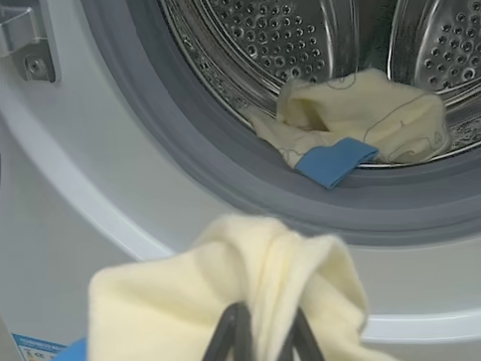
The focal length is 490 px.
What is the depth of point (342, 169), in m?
0.348
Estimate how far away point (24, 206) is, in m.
0.325
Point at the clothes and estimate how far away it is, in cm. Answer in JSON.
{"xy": [363, 117], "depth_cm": 36.8}
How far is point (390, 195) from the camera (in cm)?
32.9
